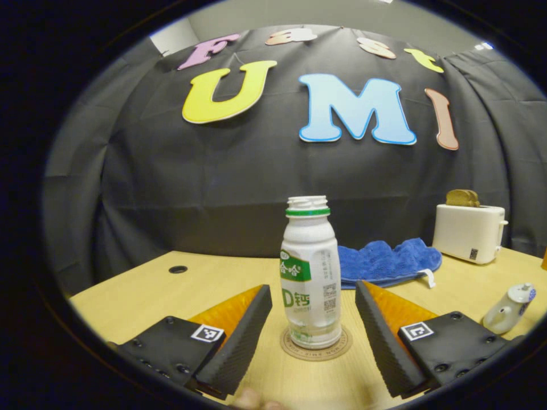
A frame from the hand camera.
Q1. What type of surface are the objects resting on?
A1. A light wooden tabletop

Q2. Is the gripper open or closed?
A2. Open

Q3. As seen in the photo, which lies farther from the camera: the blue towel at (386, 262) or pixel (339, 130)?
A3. Pixel (339, 130)

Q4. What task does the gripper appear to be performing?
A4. The gripper appears to be positioned to grasp the white and green bottle, or to have just released it.

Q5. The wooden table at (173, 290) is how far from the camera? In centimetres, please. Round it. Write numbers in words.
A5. Thirty-two centimetres

